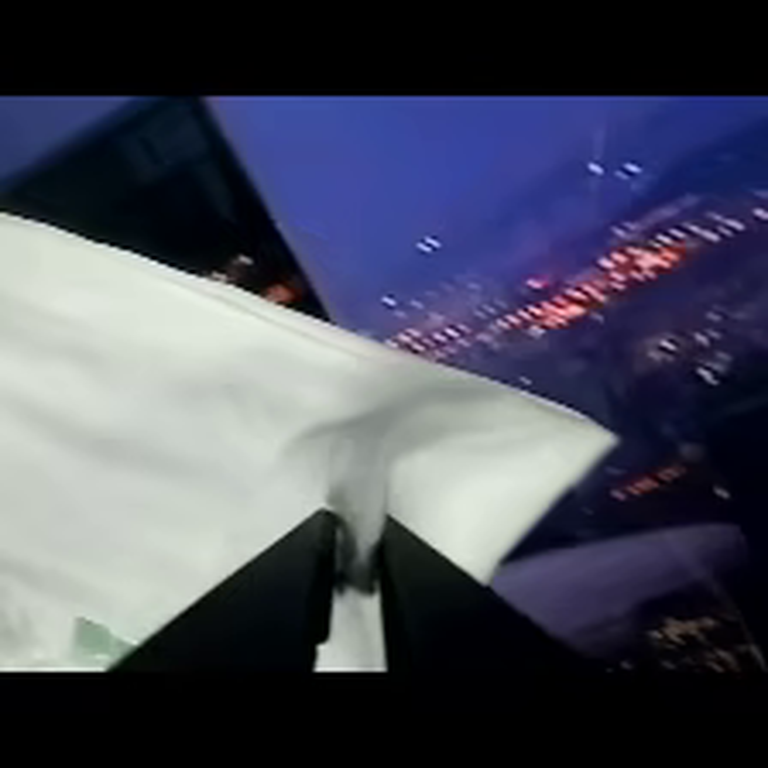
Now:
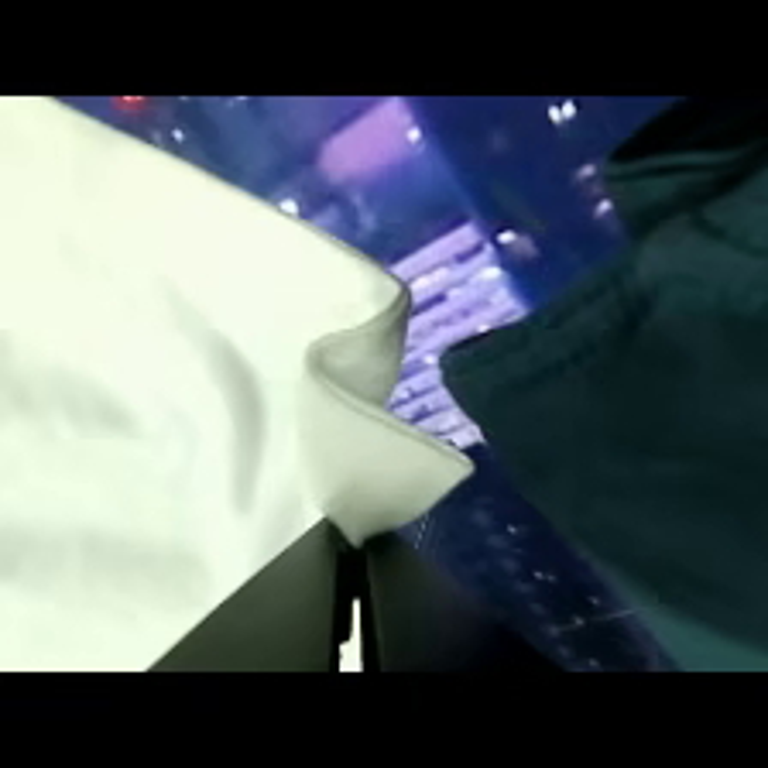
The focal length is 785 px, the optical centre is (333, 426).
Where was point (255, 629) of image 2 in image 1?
on the gripper
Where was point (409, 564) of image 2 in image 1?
on the gripper
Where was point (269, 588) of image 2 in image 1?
on the gripper
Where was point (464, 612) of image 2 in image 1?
on the gripper
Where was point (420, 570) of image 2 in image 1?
on the gripper
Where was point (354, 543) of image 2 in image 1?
on the gripper
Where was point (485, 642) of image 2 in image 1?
on the gripper
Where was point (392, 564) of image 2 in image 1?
on the gripper
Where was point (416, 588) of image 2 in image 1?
on the gripper
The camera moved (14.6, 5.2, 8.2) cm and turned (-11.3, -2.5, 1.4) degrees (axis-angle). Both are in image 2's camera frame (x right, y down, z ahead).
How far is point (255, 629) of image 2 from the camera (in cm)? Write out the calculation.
Same point in image 1: it moves with the camera, so can't triangulate
Estimated depth ~ 10.9 cm
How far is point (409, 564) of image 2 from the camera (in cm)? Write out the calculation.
Same point in image 1: it moves with the camera, so can't triangulate
Estimated depth ~ 13.4 cm
